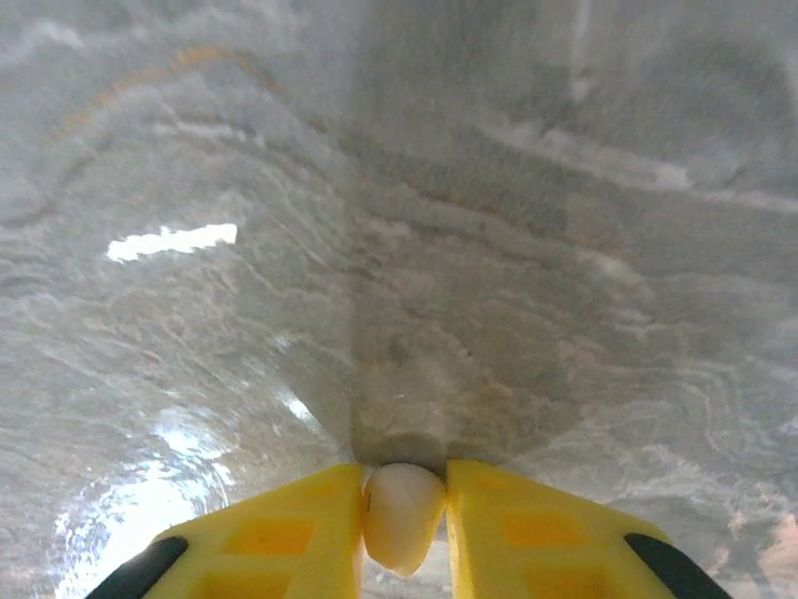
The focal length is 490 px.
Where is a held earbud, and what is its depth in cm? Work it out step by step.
Location: (402, 512)
Edges: (403, 575), (406, 463)
Apparent size = √((406 − 403)² + (575 − 463)²) = 112 px
True size ≈ 2.0 cm
Depth = focal length × true size / apparent size = 490 × 2.0 / 112 = 8.8 cm
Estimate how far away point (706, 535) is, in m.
0.113
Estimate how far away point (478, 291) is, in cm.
6.5
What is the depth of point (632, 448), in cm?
8.9
